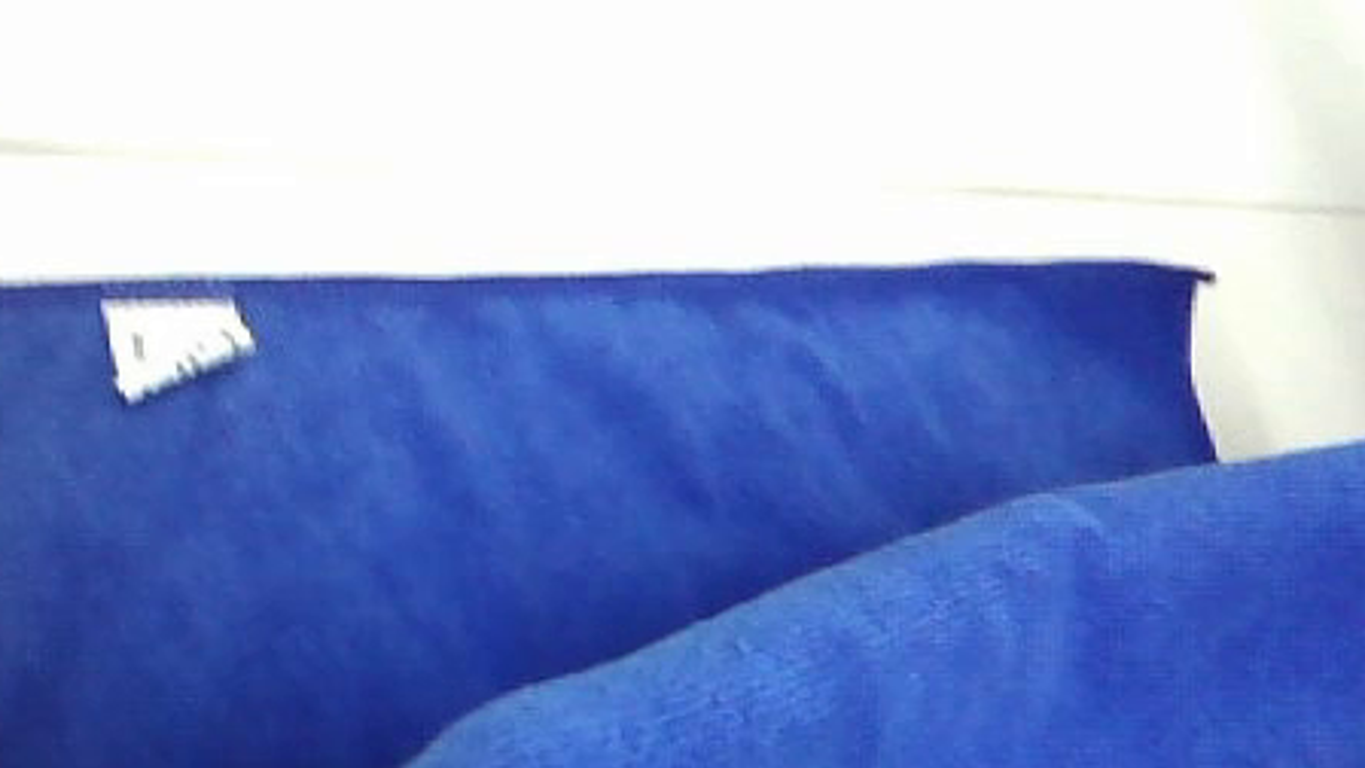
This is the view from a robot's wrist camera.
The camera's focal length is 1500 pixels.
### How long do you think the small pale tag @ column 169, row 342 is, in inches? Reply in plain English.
Measured end to end, the small pale tag @ column 169, row 342 is approximately 1 in.

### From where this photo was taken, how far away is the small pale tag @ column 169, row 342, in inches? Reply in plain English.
The depth of the small pale tag @ column 169, row 342 is 11 in.

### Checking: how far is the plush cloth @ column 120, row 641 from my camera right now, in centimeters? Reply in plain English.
In this image, the depth of the plush cloth @ column 120, row 641 is roughly 26 cm.

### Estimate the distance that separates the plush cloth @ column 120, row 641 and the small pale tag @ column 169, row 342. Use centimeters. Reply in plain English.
From the plush cloth @ column 120, row 641 to the small pale tag @ column 169, row 342 it is 6 cm.

